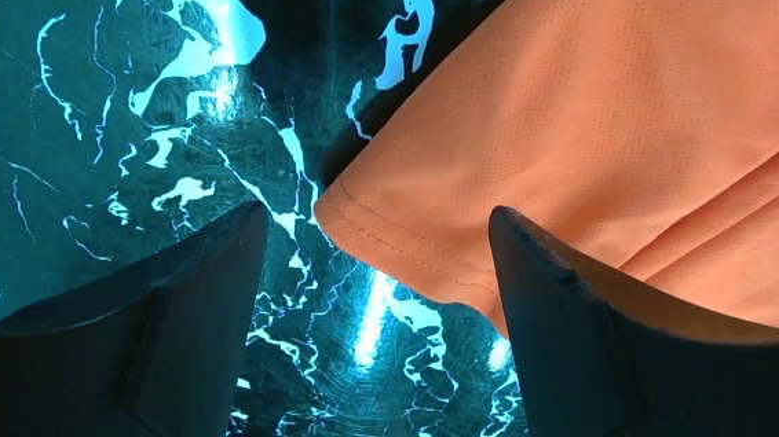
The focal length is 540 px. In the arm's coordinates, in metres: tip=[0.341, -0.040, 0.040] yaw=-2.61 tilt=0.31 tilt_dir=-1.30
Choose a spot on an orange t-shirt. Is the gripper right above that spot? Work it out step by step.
Orange t-shirt: pixel (635, 105)
Going straight down, the gripper lands at: (374, 181)
Error right in the image ≈ 0.081 m
Error up in the image ≈ 0.020 m
Image right, in the arm's axes = (cos(yaw), sin(yaw)) = (cos(-2.61), sin(-2.61)) = (-0.862, -0.507)
Image up, in the arm's axes = (-sin(yaw), cos(yaw)) = (0.507, -0.862)
Move = error right · image right + error up · image up = 0.081 · (-0.862, -0.507) + 0.020 · (0.507, -0.862) = (-0.060, -0.058) m
New position = tip + move = (0.341, -0.040) + (-0.060, -0.058) = (0.281, -0.098) m
Length of the move = √((-0.060)² + (-0.058)²) = 0.083 m
Lined up (within 0.02 m)? 0.083 ≥ 0.02, so no
